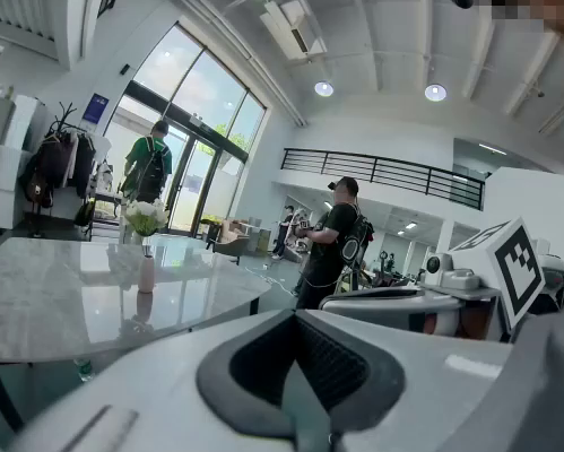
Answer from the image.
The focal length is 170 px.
is the camera less than 7 m away from the point at [424, 180] Answer: Yep
Which is the more distant of the point at [211, 194] and the point at [341, 109]? Answer: The point at [341, 109]
What depth would a depth sensor at the camera report for the point at [409, 107]? Answer: Around 3.77 m
Distance of the point at [341, 109] relative to the point at [245, 226]? Answer: Around 4.87 m
The point at [274, 148] from the point at [409, 107], distance? Answer: Around 4.45 m
depth of the point at [249, 133] Answer: Around 4.53 m
So how far away from us is the point at [245, 226] in this picture? Answer: Around 4.40 m
